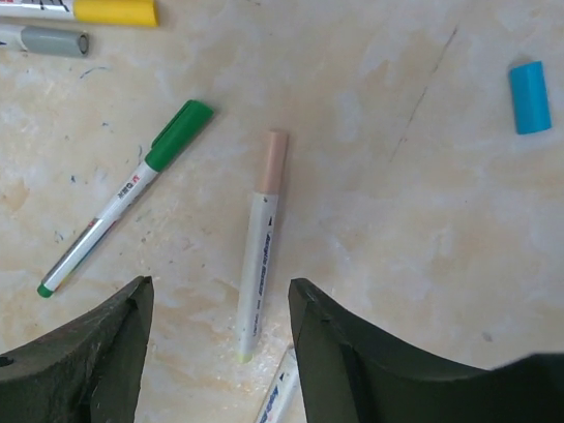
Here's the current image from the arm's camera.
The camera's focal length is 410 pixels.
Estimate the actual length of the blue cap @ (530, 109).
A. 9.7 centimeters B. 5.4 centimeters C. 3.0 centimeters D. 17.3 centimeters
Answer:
C. 3.0 centimeters
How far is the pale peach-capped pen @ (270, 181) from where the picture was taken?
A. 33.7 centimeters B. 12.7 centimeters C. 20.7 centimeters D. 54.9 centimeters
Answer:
C. 20.7 centimeters
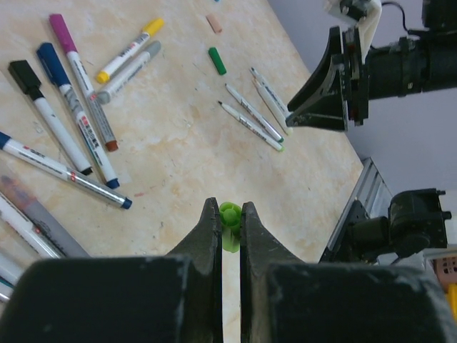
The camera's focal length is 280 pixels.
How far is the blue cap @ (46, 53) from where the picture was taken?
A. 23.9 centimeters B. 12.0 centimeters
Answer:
A. 23.9 centimeters
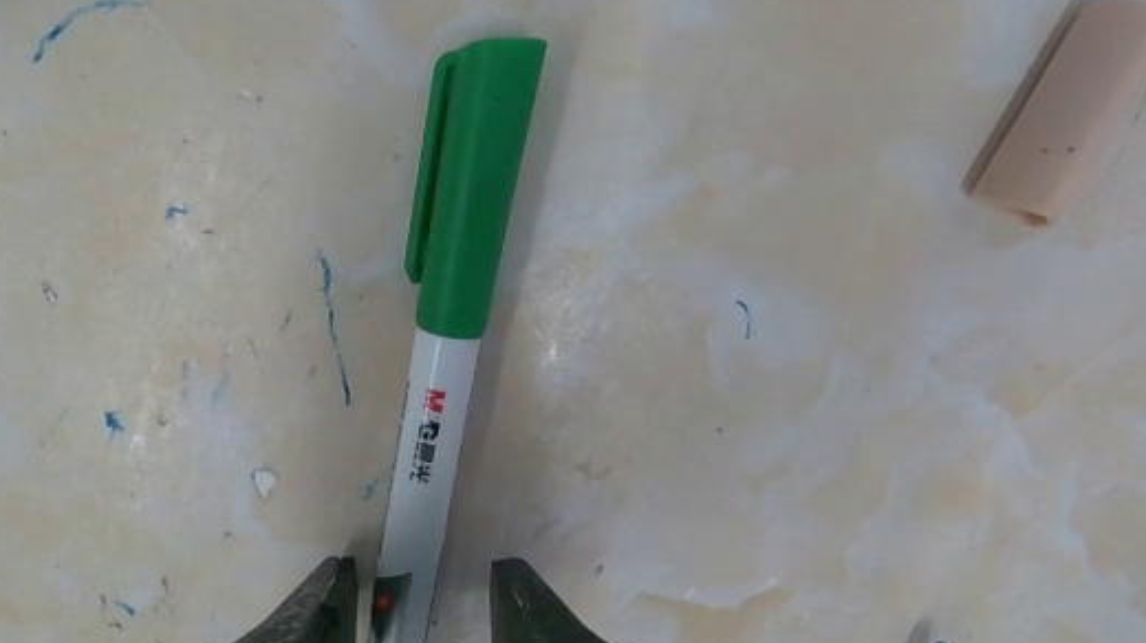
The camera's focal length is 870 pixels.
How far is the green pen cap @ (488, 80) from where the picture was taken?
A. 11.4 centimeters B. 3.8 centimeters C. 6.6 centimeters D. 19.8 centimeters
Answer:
A. 11.4 centimeters
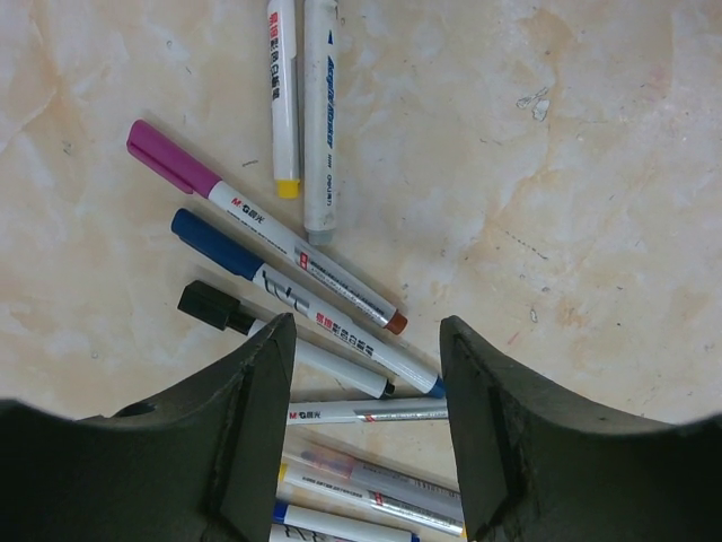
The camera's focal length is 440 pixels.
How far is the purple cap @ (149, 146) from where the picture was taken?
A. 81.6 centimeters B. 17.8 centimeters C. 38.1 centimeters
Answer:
B. 17.8 centimeters
